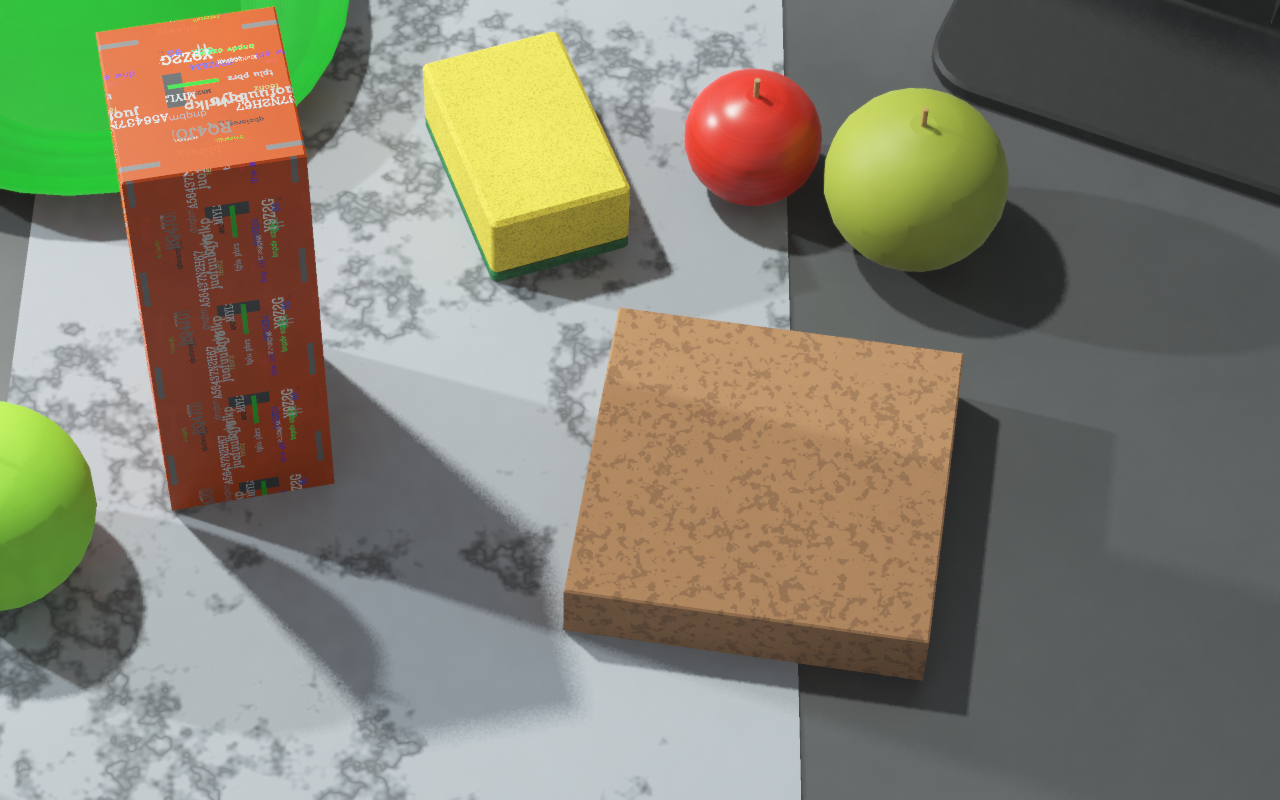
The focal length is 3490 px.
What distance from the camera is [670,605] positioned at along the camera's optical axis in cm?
137.6

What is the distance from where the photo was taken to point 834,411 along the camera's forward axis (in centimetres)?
143.2

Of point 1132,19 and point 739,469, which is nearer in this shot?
point 739,469

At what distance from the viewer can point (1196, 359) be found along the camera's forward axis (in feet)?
4.890

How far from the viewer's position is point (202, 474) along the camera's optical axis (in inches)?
55.72

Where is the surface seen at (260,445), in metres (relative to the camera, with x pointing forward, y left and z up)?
(1.408, 0.153, -0.018)

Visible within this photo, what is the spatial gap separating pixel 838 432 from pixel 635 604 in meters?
0.117

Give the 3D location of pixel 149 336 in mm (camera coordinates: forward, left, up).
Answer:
(1335, 187, 24)

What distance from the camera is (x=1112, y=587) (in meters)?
1.422

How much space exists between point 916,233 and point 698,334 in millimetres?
102

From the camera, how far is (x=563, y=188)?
1484 millimetres

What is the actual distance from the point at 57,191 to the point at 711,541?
0.332 metres

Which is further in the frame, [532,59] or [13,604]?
[532,59]

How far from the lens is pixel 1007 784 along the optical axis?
136.7 centimetres

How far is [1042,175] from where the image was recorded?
1.548 metres

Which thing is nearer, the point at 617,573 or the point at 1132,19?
the point at 617,573

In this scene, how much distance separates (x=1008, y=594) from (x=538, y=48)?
12.70 inches

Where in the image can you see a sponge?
(526, 156)
